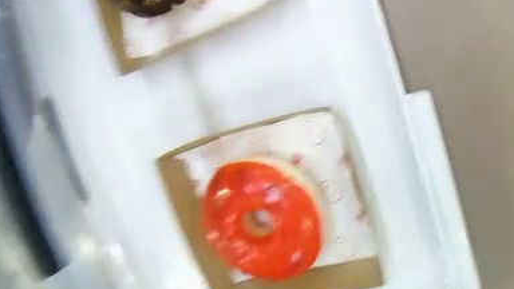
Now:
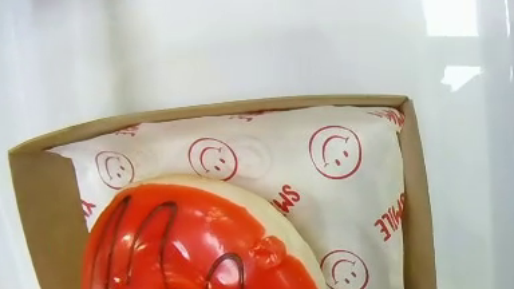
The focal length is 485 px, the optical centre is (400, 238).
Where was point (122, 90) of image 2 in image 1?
[207, 122]
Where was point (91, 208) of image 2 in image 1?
[199, 181]
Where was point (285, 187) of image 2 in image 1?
[294, 154]
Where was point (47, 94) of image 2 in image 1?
[165, 129]
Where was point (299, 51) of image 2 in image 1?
[287, 91]
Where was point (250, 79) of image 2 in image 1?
[268, 107]
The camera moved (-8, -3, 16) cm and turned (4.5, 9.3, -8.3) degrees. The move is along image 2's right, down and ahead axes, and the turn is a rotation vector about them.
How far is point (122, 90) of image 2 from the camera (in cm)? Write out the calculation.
In image 1: (207, 122)
Lens distortion: too large to triangulate
Depth ≈ 14.9 cm
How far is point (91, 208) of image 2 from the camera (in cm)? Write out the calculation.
In image 1: (199, 181)
Lens distortion: too large to triangulate
Depth ≈ 16.3 cm
